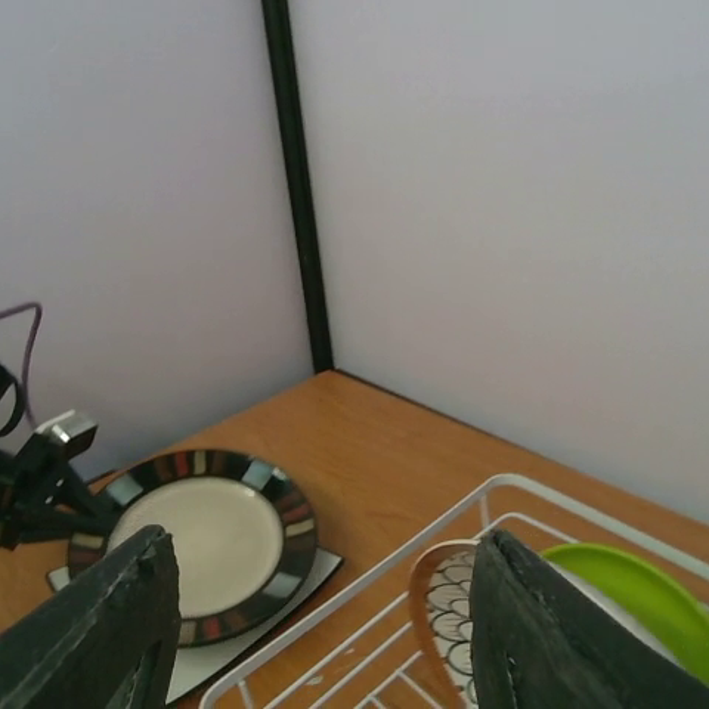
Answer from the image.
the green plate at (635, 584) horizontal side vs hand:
right
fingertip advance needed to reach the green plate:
181 millimeters
